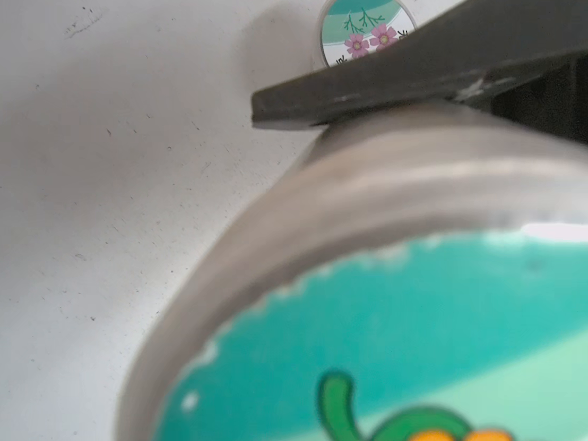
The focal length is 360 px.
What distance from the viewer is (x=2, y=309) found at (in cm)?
31.4

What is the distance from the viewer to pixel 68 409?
312 mm

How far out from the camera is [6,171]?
0.324 metres

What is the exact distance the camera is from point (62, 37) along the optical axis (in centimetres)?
33.7

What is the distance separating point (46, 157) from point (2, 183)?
37mm

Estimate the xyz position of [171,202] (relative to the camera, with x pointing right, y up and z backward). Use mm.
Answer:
(-102, 11, -333)

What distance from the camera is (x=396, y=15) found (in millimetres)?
277

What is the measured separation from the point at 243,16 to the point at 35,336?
30.8 centimetres

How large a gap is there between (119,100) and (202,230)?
4.70 inches

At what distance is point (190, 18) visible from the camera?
348 millimetres

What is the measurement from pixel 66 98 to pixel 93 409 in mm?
240

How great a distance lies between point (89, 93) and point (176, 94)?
6.6cm

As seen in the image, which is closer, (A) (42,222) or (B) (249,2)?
(A) (42,222)

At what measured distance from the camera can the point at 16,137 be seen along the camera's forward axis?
1.073 feet

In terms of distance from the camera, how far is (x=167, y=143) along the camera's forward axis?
13.27 inches

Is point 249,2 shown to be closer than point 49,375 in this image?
No

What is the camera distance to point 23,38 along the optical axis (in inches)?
13.17

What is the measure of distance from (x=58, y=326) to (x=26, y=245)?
2.53 inches

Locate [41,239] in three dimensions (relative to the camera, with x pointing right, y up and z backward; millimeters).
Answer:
(-198, -18, -321)

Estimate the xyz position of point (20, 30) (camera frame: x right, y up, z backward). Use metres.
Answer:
(-0.207, 0.134, -0.335)
